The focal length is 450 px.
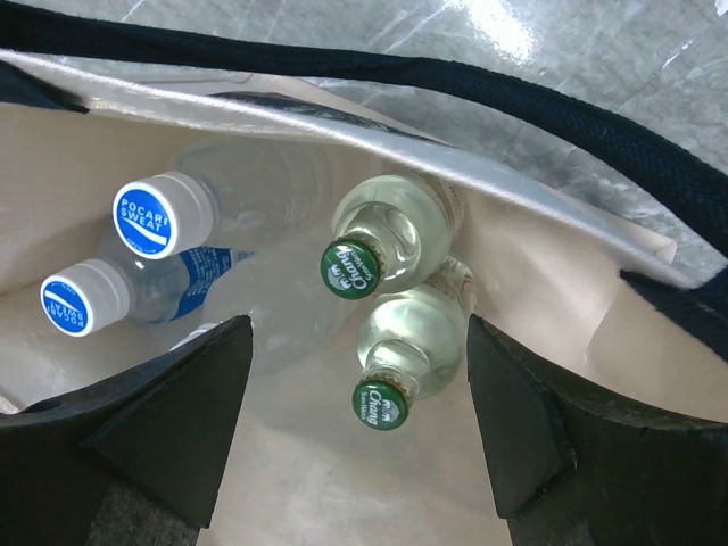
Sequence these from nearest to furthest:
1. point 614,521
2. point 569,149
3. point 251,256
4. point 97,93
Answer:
point 614,521 < point 97,93 < point 251,256 < point 569,149

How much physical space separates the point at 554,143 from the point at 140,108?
268 mm

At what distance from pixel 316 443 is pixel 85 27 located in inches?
8.22

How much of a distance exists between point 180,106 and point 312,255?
0.496 ft

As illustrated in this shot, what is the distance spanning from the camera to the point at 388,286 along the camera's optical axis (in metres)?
0.231

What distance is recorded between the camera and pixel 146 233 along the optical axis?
0.165m

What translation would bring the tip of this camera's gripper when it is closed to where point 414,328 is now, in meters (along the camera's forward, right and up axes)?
(0.094, 0.028, -0.013)

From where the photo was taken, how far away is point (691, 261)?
0.300 m

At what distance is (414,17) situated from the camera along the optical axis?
0.304 m

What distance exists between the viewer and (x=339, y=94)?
33.7cm

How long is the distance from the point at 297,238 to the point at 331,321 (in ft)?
0.163

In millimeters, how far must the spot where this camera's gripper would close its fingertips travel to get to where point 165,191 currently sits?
85

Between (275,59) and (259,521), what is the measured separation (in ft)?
0.662

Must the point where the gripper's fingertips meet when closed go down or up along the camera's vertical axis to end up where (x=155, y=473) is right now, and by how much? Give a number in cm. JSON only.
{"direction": "down", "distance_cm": 2.1}

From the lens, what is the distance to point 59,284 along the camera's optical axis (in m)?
0.189

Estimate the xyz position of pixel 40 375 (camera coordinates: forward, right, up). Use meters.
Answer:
(0.203, -0.152, -0.048)

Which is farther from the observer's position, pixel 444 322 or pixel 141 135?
pixel 444 322

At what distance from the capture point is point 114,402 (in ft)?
0.251

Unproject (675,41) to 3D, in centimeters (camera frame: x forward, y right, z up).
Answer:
(26.5, 18.1, 13.7)

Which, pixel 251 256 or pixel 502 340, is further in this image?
pixel 251 256

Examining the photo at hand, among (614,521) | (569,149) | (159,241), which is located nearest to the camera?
(614,521)

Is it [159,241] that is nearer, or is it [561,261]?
[159,241]

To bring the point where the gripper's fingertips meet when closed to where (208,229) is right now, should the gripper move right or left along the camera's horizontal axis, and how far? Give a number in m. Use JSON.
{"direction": "left", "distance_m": 0.061}

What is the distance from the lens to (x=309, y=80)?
0.339 m

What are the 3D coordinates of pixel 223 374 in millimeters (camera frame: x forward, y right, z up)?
(121, -41, -28)

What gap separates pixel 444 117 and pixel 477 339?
0.229 meters

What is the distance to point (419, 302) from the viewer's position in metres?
0.253
